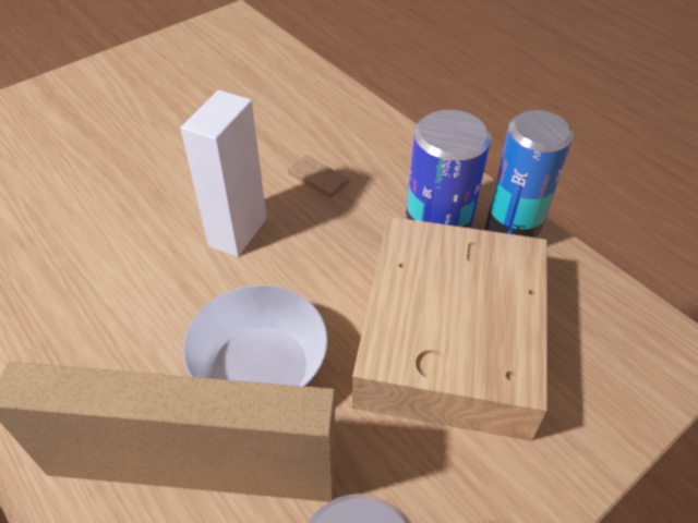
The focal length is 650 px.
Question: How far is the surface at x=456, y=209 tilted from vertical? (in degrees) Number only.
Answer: 0

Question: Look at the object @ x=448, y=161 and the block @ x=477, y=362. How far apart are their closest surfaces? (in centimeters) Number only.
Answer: 1

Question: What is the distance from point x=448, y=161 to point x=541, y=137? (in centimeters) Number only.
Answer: 8

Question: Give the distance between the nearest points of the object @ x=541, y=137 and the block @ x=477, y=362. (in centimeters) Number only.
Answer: 2

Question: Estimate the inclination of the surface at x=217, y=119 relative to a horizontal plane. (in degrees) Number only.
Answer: 0

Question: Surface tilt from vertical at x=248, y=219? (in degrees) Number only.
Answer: 0

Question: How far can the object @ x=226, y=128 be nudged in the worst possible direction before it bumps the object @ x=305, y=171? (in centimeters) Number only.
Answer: 6

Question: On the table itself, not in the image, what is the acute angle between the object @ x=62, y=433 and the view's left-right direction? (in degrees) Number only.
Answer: 5

